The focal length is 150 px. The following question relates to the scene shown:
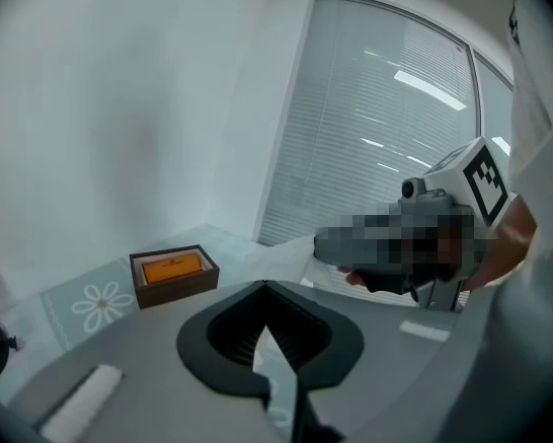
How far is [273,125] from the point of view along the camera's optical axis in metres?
0.65

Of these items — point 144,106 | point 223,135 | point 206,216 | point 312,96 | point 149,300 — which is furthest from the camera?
point 206,216

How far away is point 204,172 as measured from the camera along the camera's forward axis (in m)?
0.66

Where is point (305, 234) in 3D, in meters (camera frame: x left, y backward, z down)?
(-0.140, -0.736, 0.064)

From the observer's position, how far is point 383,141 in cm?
56.9

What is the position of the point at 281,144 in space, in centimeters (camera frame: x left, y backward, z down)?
(-2.4, -66.5, -36.2)

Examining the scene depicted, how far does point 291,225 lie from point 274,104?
60.0 cm

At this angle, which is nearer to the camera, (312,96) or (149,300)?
(149,300)

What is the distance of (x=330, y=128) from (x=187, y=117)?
0.61 metres

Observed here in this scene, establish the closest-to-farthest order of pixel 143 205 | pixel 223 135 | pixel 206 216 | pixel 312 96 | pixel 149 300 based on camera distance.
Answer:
pixel 149 300, pixel 143 205, pixel 312 96, pixel 223 135, pixel 206 216

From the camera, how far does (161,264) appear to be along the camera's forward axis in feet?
1.03

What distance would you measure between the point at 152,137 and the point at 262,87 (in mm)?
586

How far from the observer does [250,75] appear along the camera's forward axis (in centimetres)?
59.6

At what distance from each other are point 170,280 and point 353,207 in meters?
0.72

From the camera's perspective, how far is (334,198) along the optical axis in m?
0.67

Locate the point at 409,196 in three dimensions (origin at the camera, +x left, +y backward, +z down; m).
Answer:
(-0.141, -0.132, -0.024)

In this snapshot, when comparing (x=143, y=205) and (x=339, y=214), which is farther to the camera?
(x=339, y=214)

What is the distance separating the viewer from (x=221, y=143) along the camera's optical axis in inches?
27.52

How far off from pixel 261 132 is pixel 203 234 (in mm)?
569

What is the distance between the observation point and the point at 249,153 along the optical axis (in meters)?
0.69

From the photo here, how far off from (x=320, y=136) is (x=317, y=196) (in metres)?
0.28

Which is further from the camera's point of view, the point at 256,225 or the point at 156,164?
the point at 256,225

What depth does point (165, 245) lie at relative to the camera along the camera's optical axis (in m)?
0.51
